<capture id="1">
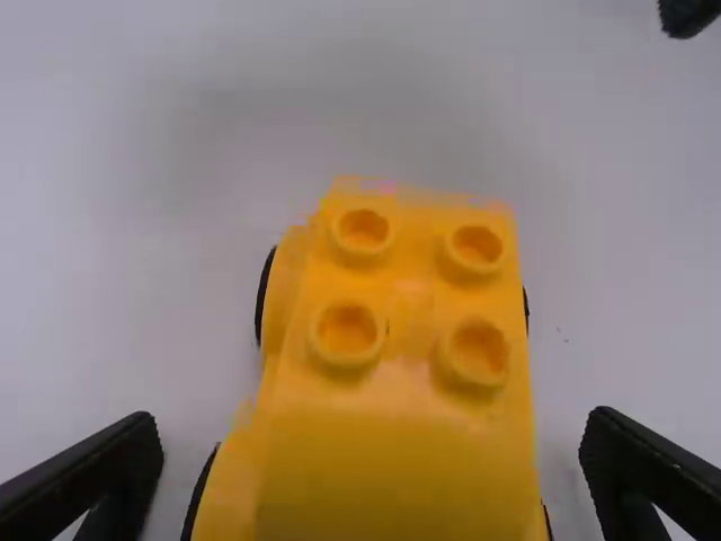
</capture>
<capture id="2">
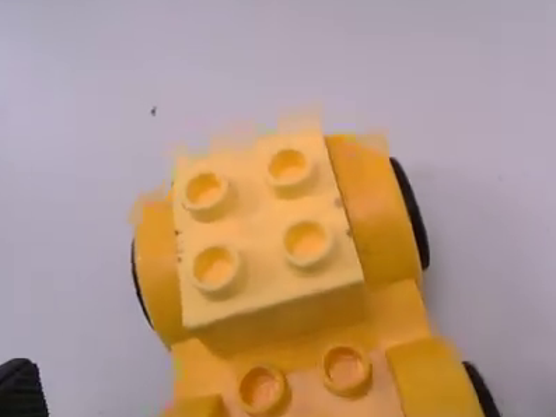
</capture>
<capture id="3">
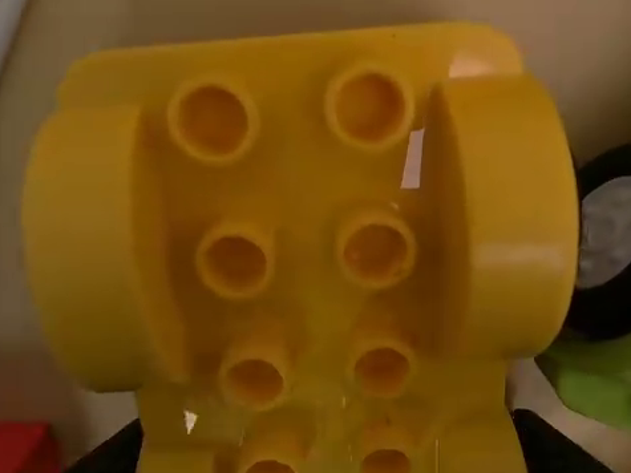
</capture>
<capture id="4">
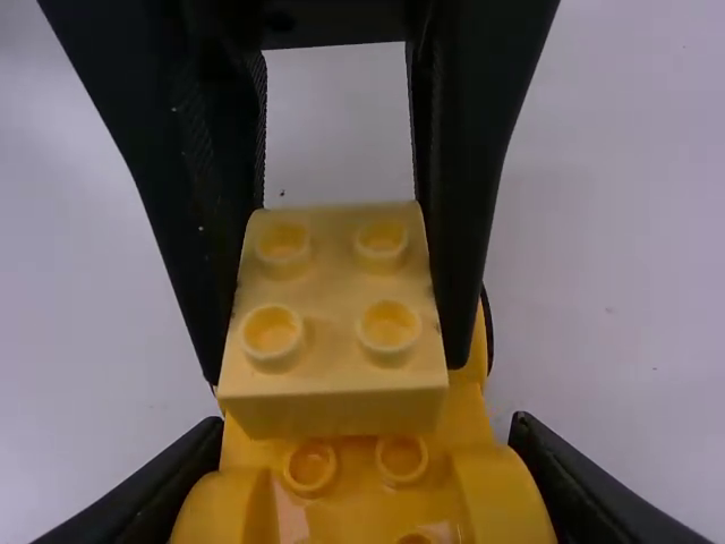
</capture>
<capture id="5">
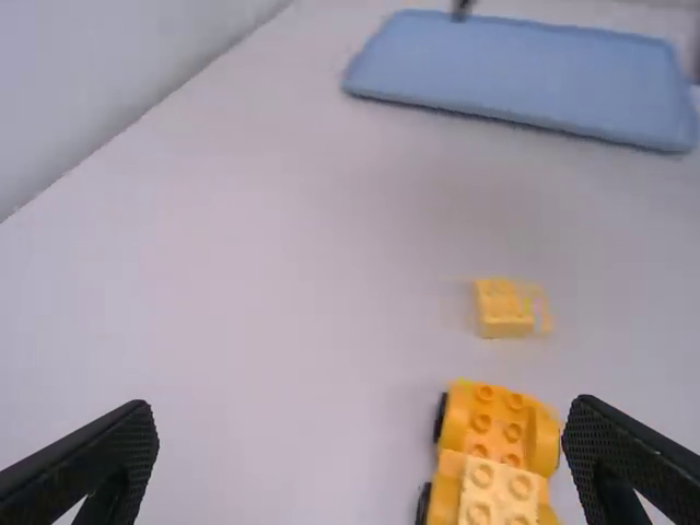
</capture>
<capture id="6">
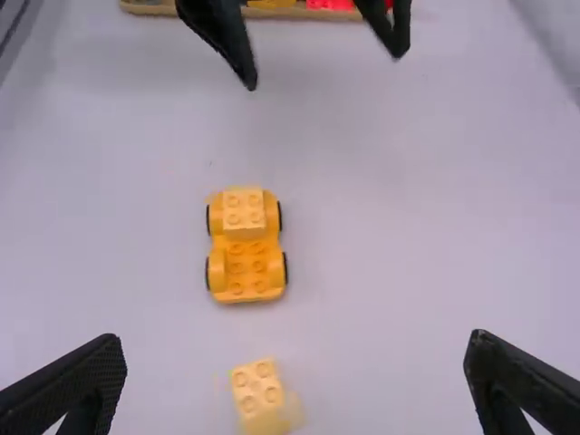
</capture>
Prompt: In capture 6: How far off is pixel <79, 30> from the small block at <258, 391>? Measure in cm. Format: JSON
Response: {"value_cm": 46.3}

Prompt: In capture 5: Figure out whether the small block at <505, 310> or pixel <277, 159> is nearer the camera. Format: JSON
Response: {"value": "small block at <505, 310>"}

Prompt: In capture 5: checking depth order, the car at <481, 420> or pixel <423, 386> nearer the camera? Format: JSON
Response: {"value": "car at <481, 420>"}

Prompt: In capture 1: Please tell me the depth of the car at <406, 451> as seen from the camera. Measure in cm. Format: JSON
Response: {"value_cm": 5.9}

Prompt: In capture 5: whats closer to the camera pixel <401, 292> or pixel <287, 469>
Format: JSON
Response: {"value": "pixel <287, 469>"}

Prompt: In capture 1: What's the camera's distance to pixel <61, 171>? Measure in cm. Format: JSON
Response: {"value_cm": 14.7}

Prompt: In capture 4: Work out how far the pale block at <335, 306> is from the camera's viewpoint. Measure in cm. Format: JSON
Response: {"value_cm": 7.6}

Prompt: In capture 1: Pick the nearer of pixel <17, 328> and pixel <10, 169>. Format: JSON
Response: {"value": "pixel <17, 328>"}

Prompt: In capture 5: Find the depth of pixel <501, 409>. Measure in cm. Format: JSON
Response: {"value_cm": 22.5}

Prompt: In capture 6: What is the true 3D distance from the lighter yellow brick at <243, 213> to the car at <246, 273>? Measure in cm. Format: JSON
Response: {"value_cm": 4.5}

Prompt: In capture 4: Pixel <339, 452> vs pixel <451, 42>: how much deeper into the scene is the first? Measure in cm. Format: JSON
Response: {"value_cm": 2.5}

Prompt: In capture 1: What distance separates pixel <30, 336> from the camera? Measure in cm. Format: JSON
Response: {"value_cm": 11.3}

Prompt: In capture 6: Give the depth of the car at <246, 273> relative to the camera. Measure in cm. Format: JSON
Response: {"value_cm": 26.7}

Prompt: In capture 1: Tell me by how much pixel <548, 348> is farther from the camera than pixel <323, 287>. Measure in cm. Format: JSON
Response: {"value_cm": 5.4}

